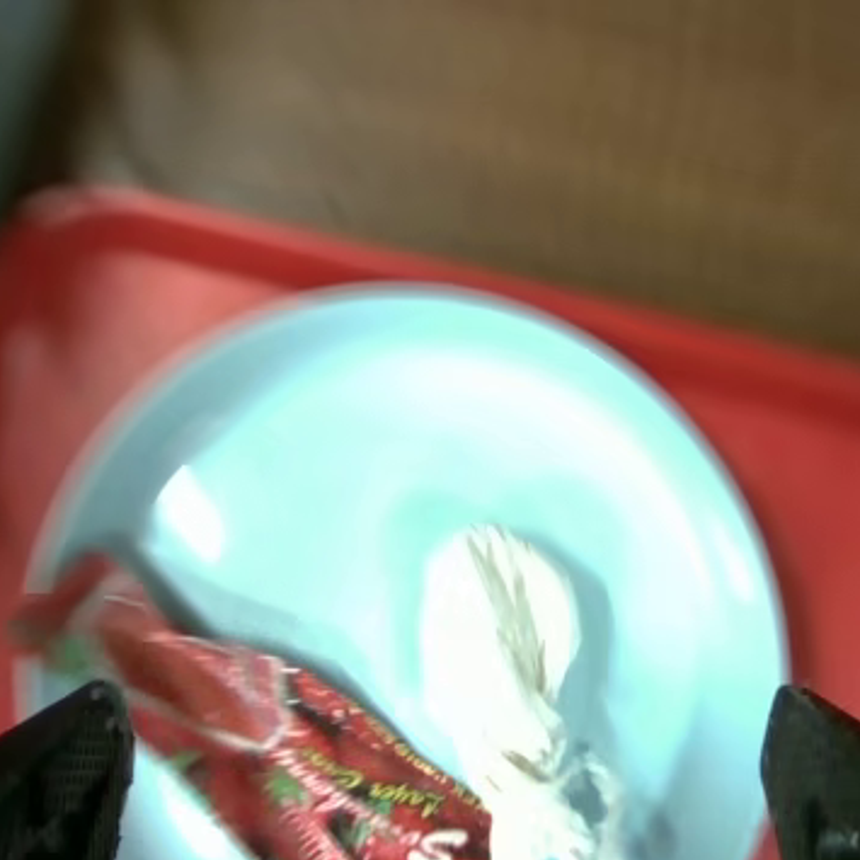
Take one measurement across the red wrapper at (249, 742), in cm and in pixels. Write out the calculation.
True size ≈ 4.2 cm
Endpoints: (206, 799), (306, 671)
Apparent size = √((306 − 206)² + (799 − 671)²) = 162 px
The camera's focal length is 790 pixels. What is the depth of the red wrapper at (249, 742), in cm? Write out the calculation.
Distance = focal length × true size / apparent size = 790 × 4.2 / 162 = 20.5 cm
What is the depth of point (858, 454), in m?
0.200
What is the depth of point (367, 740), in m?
0.198
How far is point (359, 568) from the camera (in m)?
0.209
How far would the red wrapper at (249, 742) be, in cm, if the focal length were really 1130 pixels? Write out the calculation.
Distance = focal length × true size / apparent size = 1130 × 4.2 / 162 = 29.3 cm
